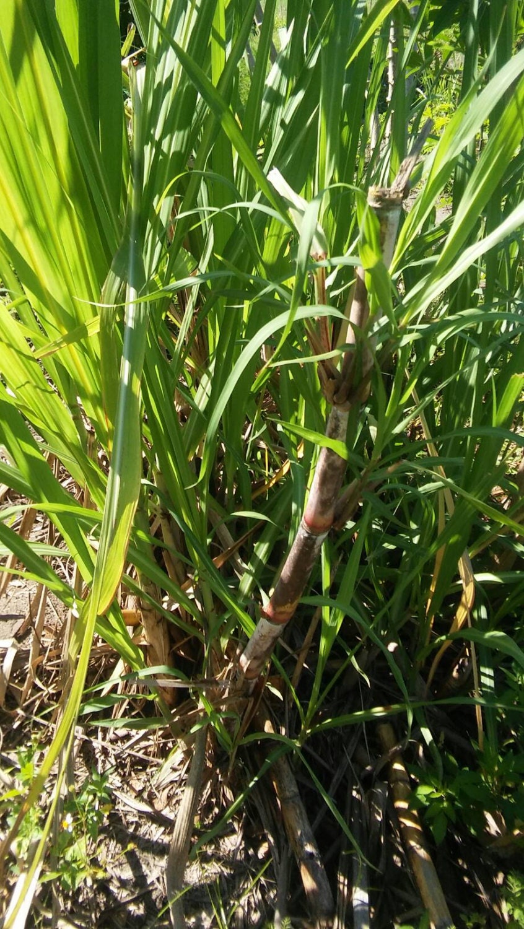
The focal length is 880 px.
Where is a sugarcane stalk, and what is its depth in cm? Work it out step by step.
Location: (337, 430)
Opposite edges: (254, 676), (430, 124)
Span in pixels = √((430 − 254)² + (676 − 124)²) = 579 px
Physical span ≈ 61.0 cm
Distance = focal length × physical span ÷ span in pixels = 880 × 61.0 ÷ 579 = 92.7 cm
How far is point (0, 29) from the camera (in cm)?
93.0
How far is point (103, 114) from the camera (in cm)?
100.4
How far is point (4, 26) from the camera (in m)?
0.927
